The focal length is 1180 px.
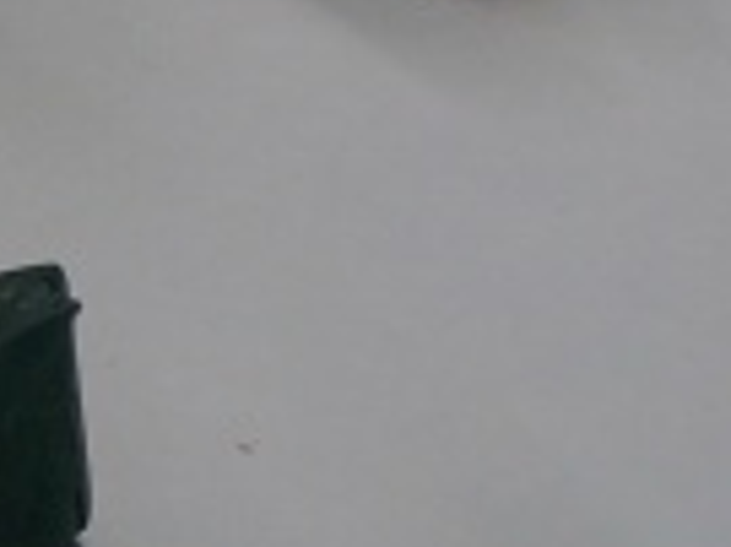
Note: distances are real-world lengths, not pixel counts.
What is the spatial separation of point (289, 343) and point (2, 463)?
0.409 ft

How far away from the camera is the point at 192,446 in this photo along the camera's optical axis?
0.611 ft

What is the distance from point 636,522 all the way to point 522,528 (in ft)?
0.067

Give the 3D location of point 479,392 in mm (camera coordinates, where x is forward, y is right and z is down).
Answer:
(208, 21, 21)

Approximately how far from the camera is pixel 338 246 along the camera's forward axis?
0.746ft

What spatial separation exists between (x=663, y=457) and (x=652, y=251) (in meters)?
0.058

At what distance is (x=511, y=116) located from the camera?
0.276 m

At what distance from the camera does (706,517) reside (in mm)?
198

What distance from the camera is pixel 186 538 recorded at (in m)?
0.174

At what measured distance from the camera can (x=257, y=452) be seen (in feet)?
0.616

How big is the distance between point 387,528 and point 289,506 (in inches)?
0.60

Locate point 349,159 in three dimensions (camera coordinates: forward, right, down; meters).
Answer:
(0.249, -0.003, -0.024)

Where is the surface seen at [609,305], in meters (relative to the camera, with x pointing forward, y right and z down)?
(0.233, 0.049, 0.006)

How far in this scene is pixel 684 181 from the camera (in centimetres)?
27.3

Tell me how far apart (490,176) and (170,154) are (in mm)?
68

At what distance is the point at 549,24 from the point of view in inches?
12.36

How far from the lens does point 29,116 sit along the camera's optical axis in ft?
0.773
